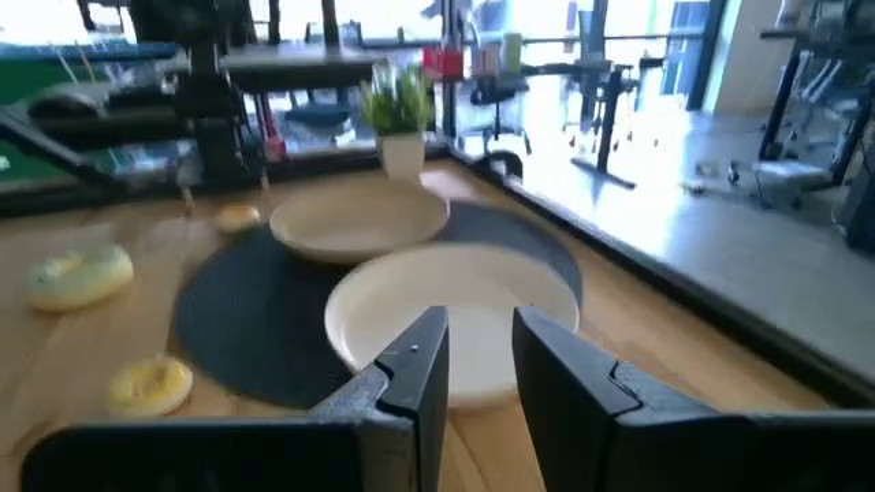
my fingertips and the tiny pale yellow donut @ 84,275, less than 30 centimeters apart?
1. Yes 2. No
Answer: 2
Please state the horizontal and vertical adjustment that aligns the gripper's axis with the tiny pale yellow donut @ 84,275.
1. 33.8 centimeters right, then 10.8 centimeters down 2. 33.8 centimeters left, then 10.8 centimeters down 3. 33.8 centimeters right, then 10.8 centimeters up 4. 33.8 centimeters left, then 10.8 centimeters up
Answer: 2
